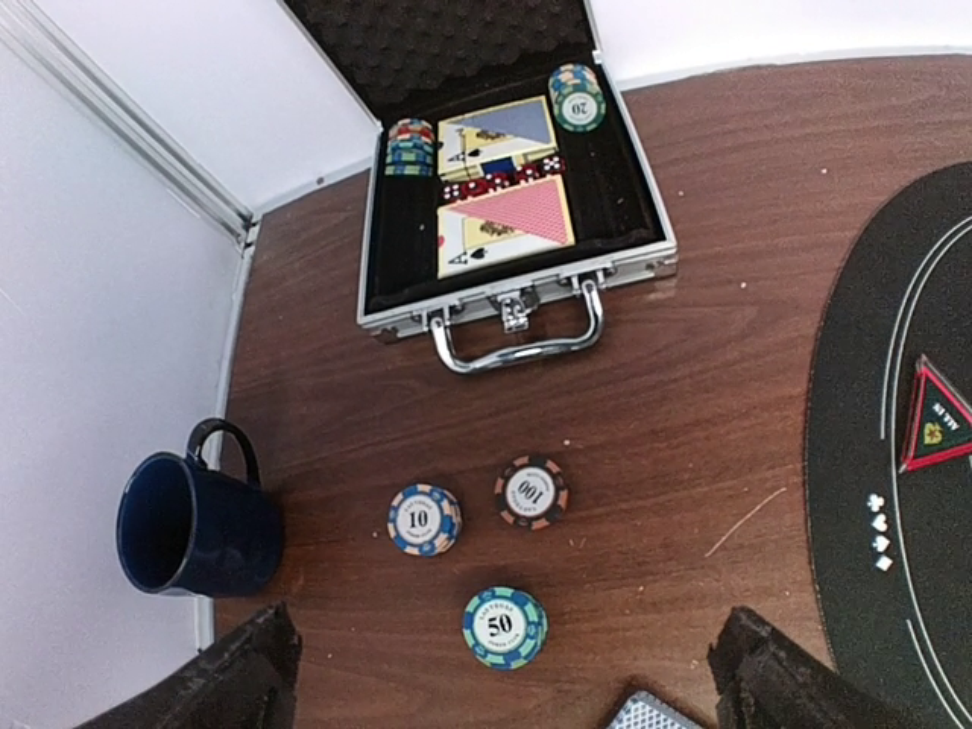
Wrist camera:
| jaw tips to the case forward along the tool axis | 37.2 cm |
| jaw tips to the dark blue mug forward along the tool axis | 12.2 cm |
| jaw tips to the red triangle marker at (939, 418) forward along the tool axis | 12.3 cm |
| pre-approach fingertip alignment for the case | Left 5.8 cm, then up 17.4 cm |
| sideways move to the red triangle marker at (939, 418) | Right 24.2 cm |
